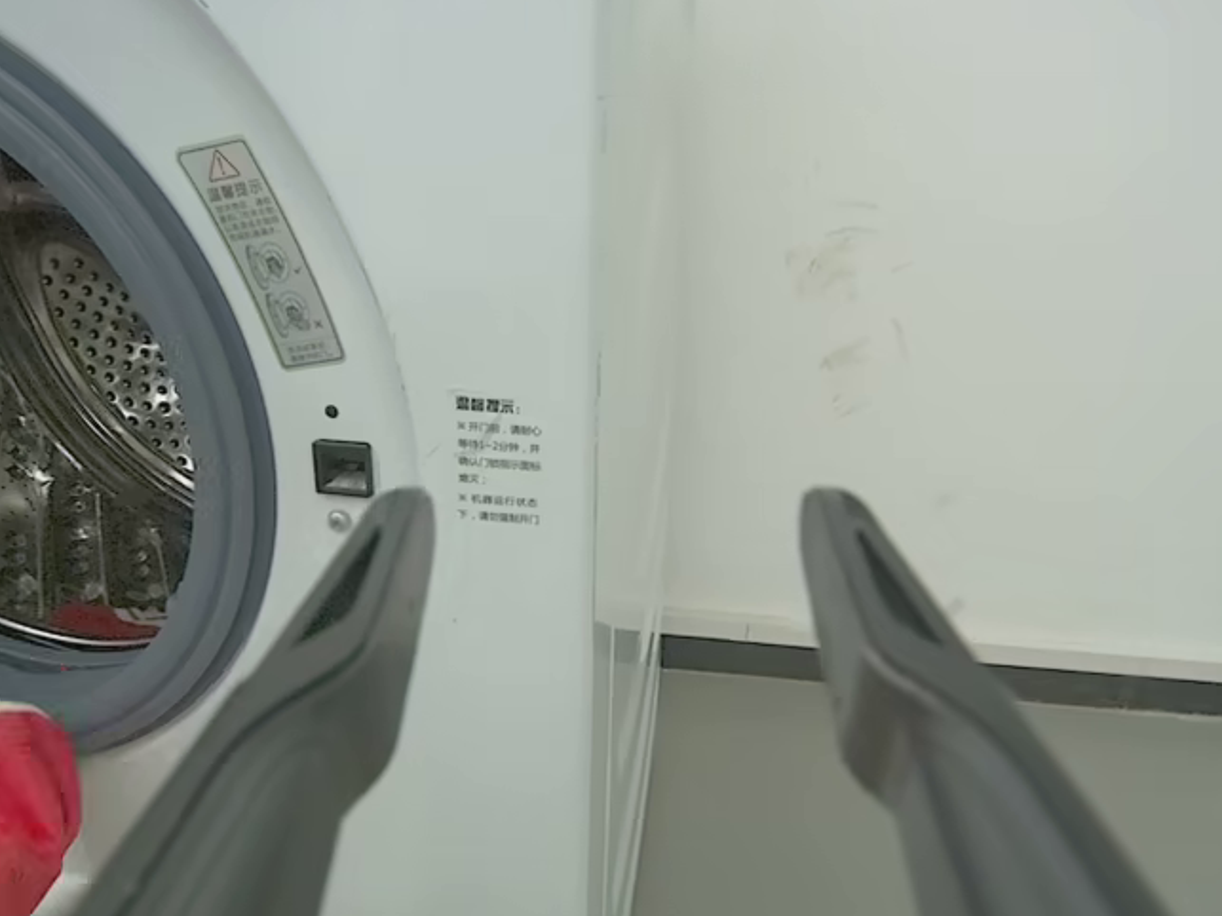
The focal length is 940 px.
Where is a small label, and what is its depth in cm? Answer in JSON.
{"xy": [223, 171], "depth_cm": 32.2}
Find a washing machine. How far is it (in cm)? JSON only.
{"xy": [38, 166], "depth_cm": 32.8}
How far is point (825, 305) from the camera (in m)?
0.918
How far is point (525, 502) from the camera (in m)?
0.332
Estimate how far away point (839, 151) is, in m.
0.867
